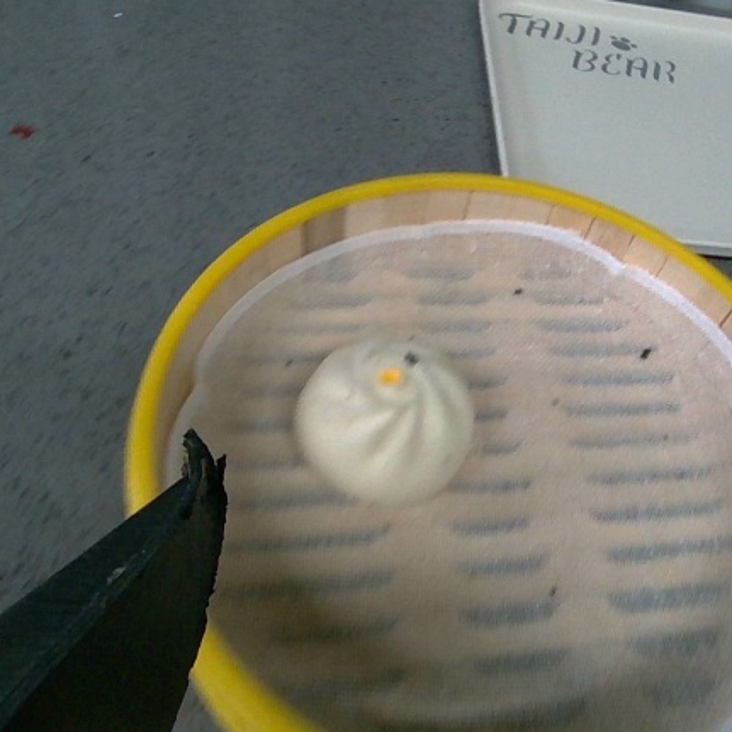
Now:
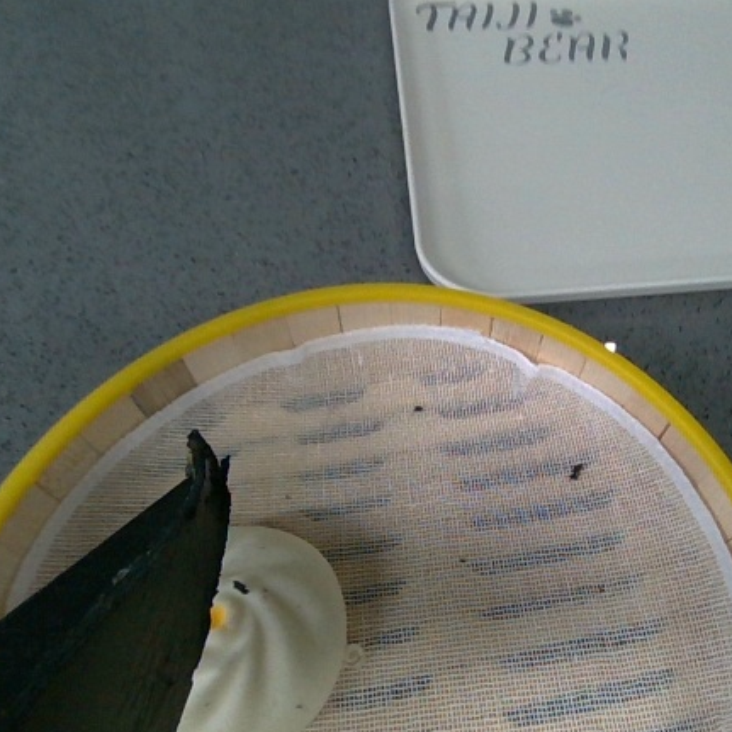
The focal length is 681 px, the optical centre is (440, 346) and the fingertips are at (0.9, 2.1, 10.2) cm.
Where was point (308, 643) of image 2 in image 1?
[453, 417]
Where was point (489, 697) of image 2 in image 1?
[579, 499]
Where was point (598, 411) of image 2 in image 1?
[668, 306]
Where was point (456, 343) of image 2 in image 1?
[554, 243]
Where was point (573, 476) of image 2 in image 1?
[642, 357]
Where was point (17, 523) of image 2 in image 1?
[211, 303]
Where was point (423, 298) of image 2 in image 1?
[541, 194]
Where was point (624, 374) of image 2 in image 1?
[699, 268]
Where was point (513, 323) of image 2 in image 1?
[611, 224]
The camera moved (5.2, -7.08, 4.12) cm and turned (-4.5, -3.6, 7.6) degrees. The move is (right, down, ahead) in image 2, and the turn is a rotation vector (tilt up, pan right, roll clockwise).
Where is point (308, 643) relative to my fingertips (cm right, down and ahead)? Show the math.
Match in image 1: (453, 417)
Lens distortion: small
With the camera's turn undone = (453, 417) rotated by (4.5, 3.6, -7.6) degrees = (501, 358)
Shift in y = 358 − 643 = -285 px
Pixels from centre = 358 − 346 = 12 px
Depth = (focal length × move down − pixels from centre × move ahead) ÷ shift = (681 × (-7.08) − 12 × 4.12) ÷ (-285) = (-4821.48 − 49.44) ÷ (-285) = -4870.92 ÷ (-285) = 17.1 cm
Right of the camera = (x − centre x) × depth ÷ focal length = (308 − 440) × 17.1 ÷ 681 = -3.3 cm
Down from the camera = (y − centre y) × depth ÷ focal length = (643 − 346) × 17.1 ÷ 681 = 7.5 cm
Offset = (right, down, depth) − fingertips = (-3.3, 7.5, 17.1) − (0.9, 2.1, 10.2) = (-4.2, 5.4, 6.9) cm
Between the fingers? no
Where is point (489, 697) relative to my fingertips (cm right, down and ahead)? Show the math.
Match in image 1: (579, 499)
Lens distortion: small
With the camera's turn undone = (579, 499) rotated by (4.5, 3.6, -7.6) degrees = (638, 423)
Shift in y = 423 − 697 = -274 px
Pixels from centre = 423 − 346 = 77 px
Depth = (focal length × move down − pixels from centre × move ahead) ÷ shift = (681 × (-7.08) − 77 × 4.12) ÷ (-274) = (-4821.48 − 317.24) ÷ (-274) = -5138.72 ÷ (-274) = 18.8 cm
Right of the camera = (x − centre x) × depth ÷ focal length = (489 − 440) × 18.8 ÷ 681 = 1.4 cm
Down from the camera = (y − centre y) × depth ÷ focal length = (697 − 346) × 18.8 ÷ 681 = 9.7 cm
Offset = (right, down, depth) − fingertips = (1.4, 9.7, 18.8) − (0.9, 2.1, 10.2) = (0.5, 7.6, 8.6) cm
Between the fingers? no
